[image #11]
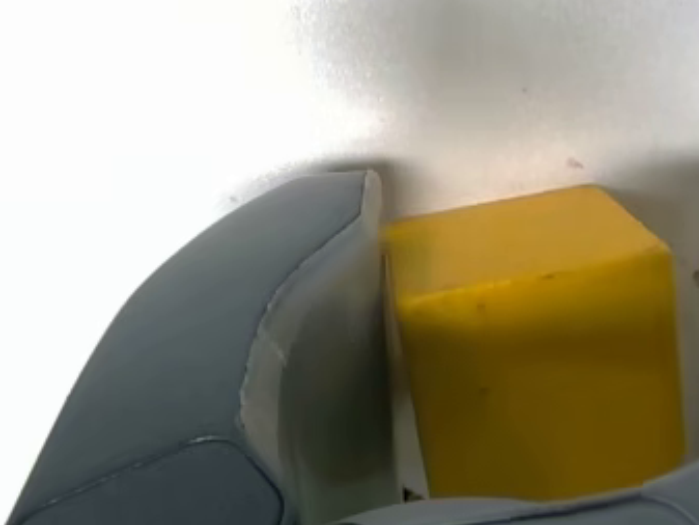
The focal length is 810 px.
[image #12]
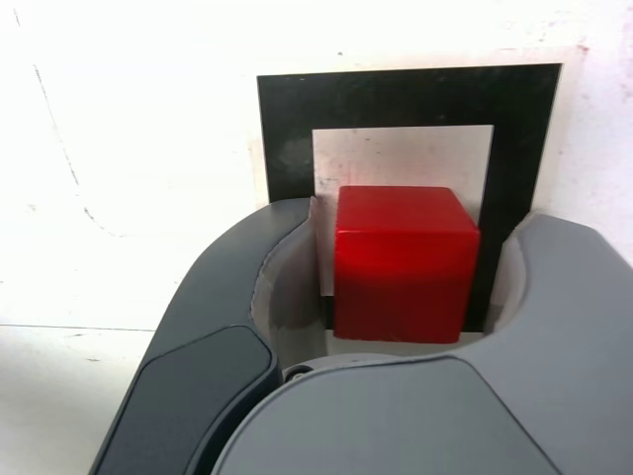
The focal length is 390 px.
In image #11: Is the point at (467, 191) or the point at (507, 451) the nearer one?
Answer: The point at (507, 451).
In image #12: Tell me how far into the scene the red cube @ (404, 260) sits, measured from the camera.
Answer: 11.0 centimeters.
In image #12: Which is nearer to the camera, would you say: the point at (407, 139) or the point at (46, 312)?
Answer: The point at (407, 139).
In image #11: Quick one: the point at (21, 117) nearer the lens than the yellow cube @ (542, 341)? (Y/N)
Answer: N.
